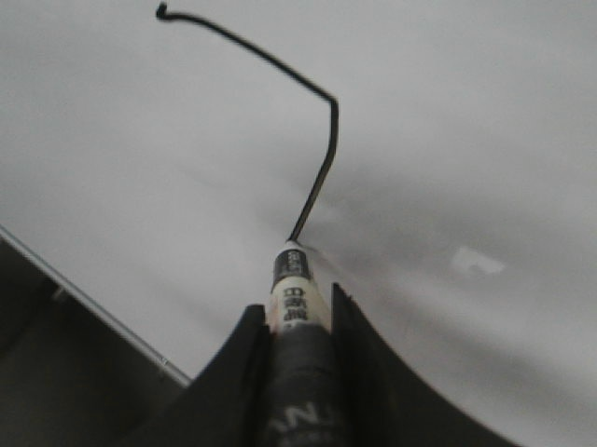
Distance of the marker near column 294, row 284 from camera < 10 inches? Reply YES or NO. YES
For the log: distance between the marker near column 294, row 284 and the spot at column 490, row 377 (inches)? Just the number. 3.7
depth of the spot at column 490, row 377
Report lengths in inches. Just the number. 6.9
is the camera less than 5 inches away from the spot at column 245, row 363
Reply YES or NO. YES
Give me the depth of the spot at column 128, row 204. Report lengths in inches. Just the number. 10.0
